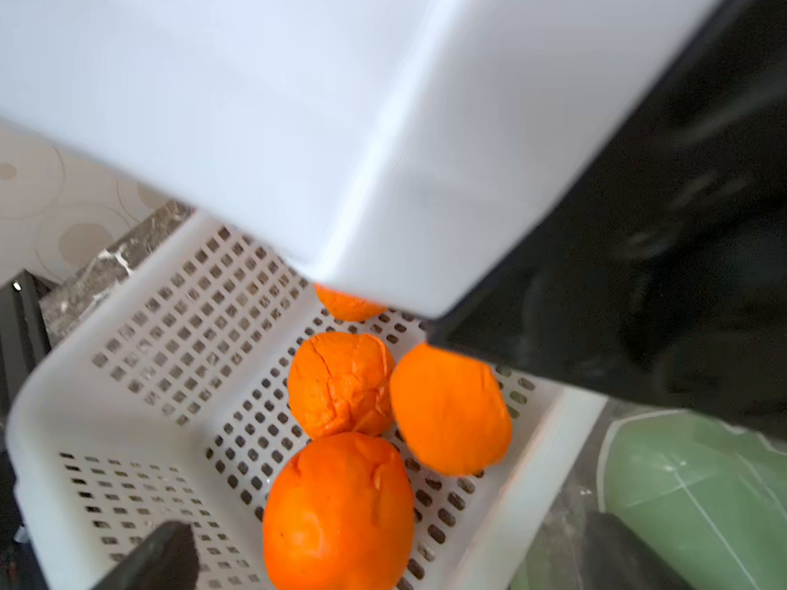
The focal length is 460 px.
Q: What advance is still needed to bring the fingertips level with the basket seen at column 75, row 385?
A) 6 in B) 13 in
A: A) 6 in
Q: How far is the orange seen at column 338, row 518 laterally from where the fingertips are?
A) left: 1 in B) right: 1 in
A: A) left: 1 in
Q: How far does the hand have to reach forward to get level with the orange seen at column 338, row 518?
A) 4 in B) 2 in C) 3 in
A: C) 3 in
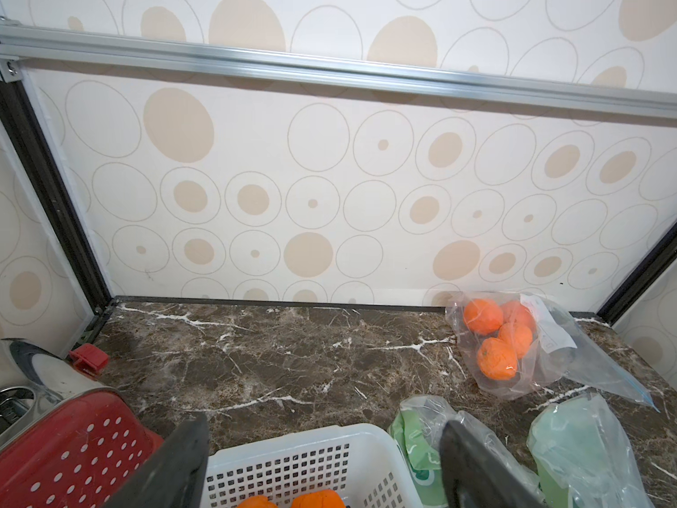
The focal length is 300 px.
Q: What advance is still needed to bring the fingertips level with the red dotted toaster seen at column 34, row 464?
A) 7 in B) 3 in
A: B) 3 in
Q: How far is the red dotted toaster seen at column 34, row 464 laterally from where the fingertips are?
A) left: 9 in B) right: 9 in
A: A) left: 9 in
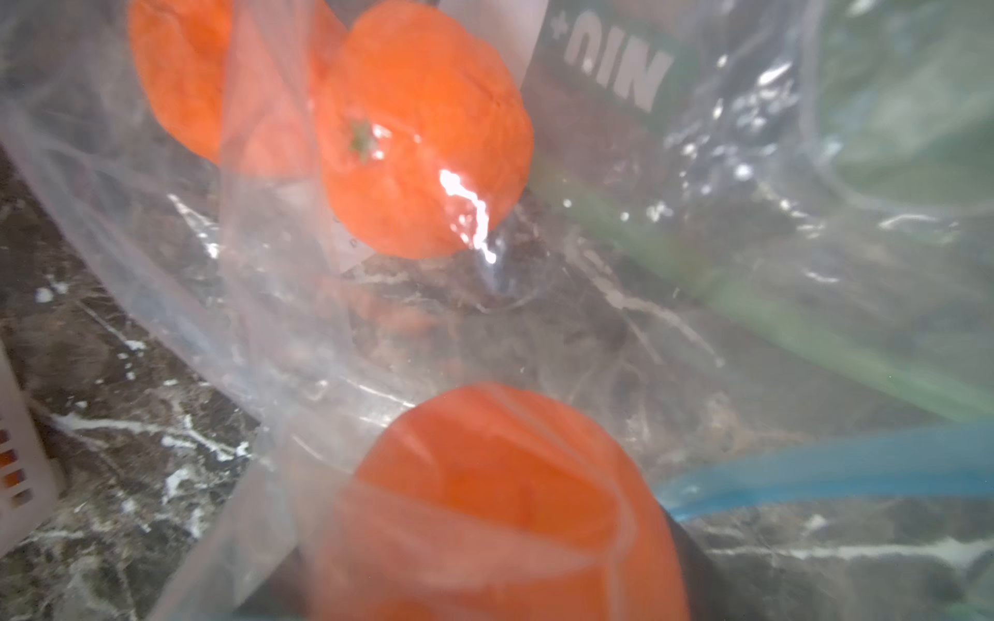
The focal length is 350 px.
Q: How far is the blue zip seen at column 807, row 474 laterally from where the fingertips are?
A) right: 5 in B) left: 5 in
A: A) right: 5 in
